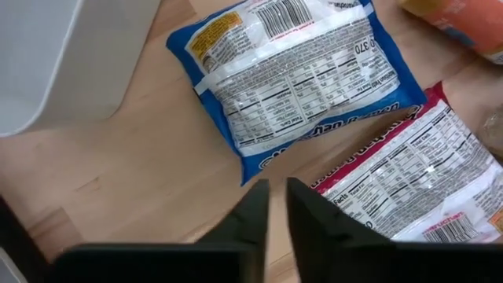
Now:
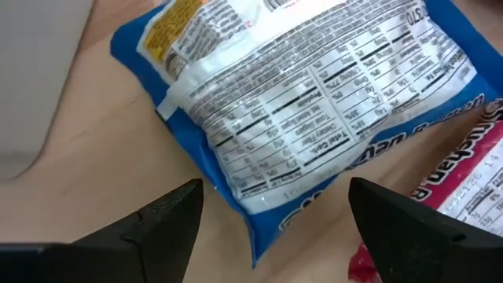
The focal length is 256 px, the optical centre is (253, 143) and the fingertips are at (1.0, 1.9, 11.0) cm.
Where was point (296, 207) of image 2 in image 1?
[269, 155]
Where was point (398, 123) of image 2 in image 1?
[336, 115]
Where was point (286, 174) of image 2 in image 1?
[265, 136]
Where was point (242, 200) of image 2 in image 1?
[239, 148]
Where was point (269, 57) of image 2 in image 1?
[263, 68]
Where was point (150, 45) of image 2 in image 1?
[194, 47]
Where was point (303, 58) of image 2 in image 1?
[283, 70]
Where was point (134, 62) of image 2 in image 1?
[182, 56]
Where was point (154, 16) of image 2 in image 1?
[198, 30]
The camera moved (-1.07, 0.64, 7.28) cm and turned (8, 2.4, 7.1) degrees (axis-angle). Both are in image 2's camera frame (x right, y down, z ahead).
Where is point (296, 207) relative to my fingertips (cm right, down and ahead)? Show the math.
In image 1: (269, 155)
Lens distortion: small
Without the rotation = (269, 155) rotated by (-8, -2.4, -7.1) degrees = (262, 190)
Shift in x = 262 - 296 = -34 px
Pixels from centre = 262 - 253 = 9 px
Depth = (focal length * move right - pixels from centre * move ahead) / shift = (256 * (-1.07) - 9 * 7.28) / (-34) = (-273.92 - 65.52) / (-34) = -339.44 / (-34) = 10.0 cm
Right of the camera = (x - centre x) * depth / focal length = (296 - 253) * 10.0 / 256 = 1.7 cm
Down from the camera = (y - centre y) * depth / focal length = (207 - 143) * 10.0 / 256 = 2.5 cm
From the fingertips = (right, down, depth) - fingertips = (1.7, 2.5, 10.0) - (1.0, 1.9, 11.0) = (0.7, 0.6, -1.0) cm
Is that point where the fingertips would close? yes
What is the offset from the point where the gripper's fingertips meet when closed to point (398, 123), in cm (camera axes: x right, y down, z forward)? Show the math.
In image 1: (336, 115)
Lens distortion: small
Without the rotation = (336, 115) rotated by (-8, -2.4, -7.1) degrees = (322, 142)
Shift in x = 322 - 398 = -76 px
Pixels from centre = 322 - 253 = 69 px
Depth = (focal length * move right - pixels from centre * move ahead) / shift = (256 * (-1.07) - 69 * 7.28) / (-76) = (-273.92 - 502.32) / (-76) = -776.24 / (-76) = 10.2 cm
Right of the camera = (x - centre x) * depth / focal length = (398 - 253) * 10.2 / 256 = 5.8 cm
Down from the camera = (y - centre y) * depth / focal length = (123 - 143) * 10.2 / 256 = -0.8 cm
From the fingertips = (right, down, depth) - fingertips = (5.8, -0.8, 10.2) - (1.0, 1.9, 11.0) = (4.8, -2.7, -0.8) cm
Is that point where the fingertips would close? no
